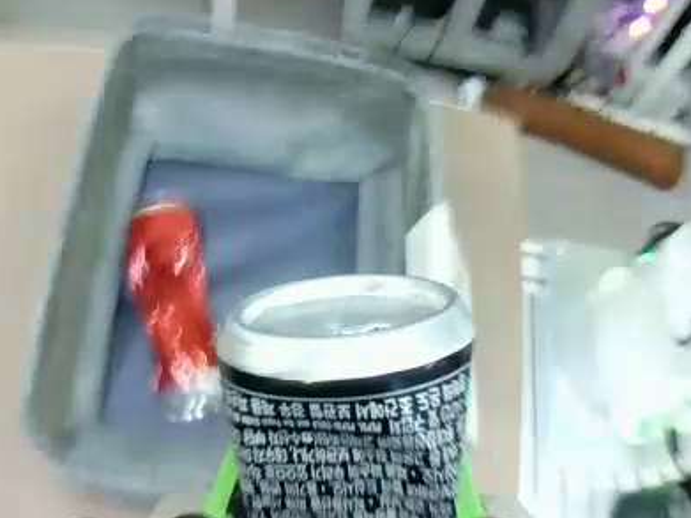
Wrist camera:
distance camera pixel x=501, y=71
169cm
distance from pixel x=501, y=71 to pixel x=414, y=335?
173cm
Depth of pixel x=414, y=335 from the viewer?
10cm
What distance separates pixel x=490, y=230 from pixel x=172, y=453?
30cm
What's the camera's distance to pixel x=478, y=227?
51cm
